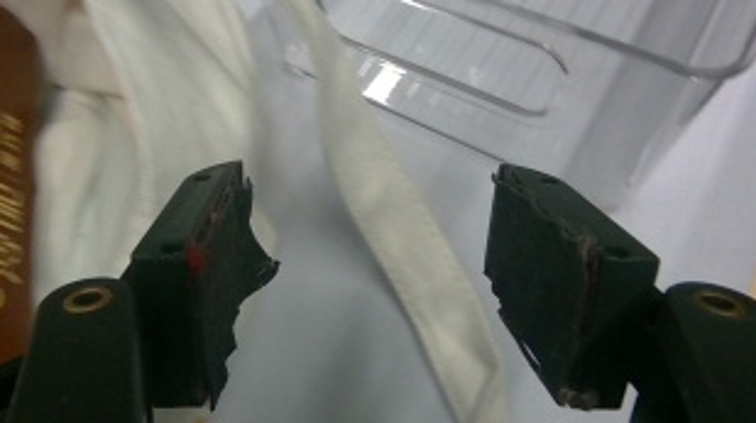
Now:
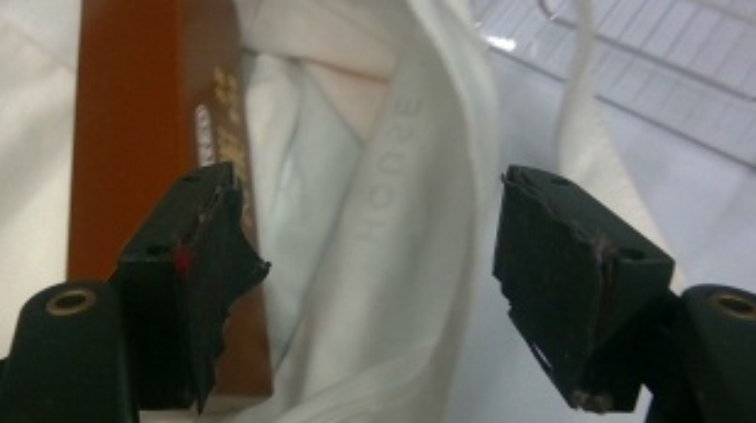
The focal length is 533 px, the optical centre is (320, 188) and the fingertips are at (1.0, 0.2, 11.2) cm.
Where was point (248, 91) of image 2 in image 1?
[46, 131]
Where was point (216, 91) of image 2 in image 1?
out of view
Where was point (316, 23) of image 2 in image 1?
[110, 53]
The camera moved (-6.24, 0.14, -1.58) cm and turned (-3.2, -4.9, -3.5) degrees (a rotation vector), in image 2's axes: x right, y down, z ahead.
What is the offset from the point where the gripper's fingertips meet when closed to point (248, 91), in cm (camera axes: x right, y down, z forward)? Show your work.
Match in image 1: (46, 131)
Lens distortion: small
Without the rotation = (46, 131) rotated by (3.2, 4.9, 3.5) degrees = (104, 89)
Shift in x = 104 - 248 = -144 px
Pixels from centre = 104 - 320 = -216 px
Depth = (focal length · move right - pixels from centre · move ahead) / shift = (533 · (-6.24) - (-216) · (-1.58)) / (-144) = (-3325.92 - 341.28) / (-144) = -3667.2 / (-144) = 25.5 cm
Right of the camera = (x - centre x) · depth / focal length = (248 - 320) · 25.5 / 533 = -3.4 cm
Down from the camera = (y - centre y) · depth / focal length = (91 - 188) · 25.5 / 533 = -4.6 cm
From the fingertips = (right, down, depth) - fingertips = (-3.4, -4.6, 25.5) - (1.0, 0.2, 11.2) = (-4.4, -4.8, 14.3) cm
Would closing now pinch that exact spot? no
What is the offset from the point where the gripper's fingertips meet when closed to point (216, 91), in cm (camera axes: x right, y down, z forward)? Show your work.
Match in image 1: out of view, so can't triangulate
Depth ≈ 21.1 cm
Right of the camera = (x - centre x) · depth / focal length = (216 - 320) · 21.1 / 533 = -4.1 cm
Down from the camera = (y - centre y) · depth / focal length = (91 - 188) · 21.1 / 533 = -3.8 cm
From the fingertips = (right, down, depth) - fingertips = (-4.1, -3.8, 21.1) - (1.0, 0.2, 11.2) = (-5.1, -4.0, 9.9) cm
Would closing now pinch that exact spot? no
